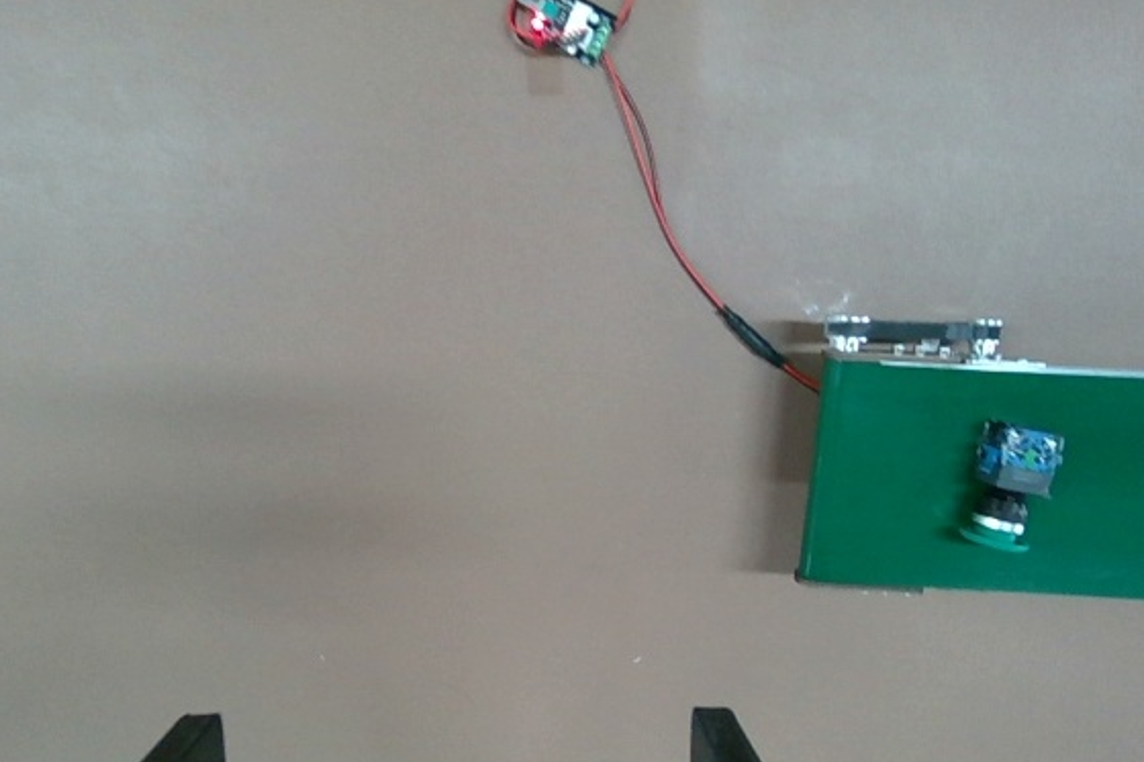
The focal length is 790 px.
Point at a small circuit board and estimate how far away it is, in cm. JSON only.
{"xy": [573, 27], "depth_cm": 51.4}
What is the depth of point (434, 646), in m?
0.627
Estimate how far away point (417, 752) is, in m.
0.649
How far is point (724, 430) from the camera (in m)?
0.578
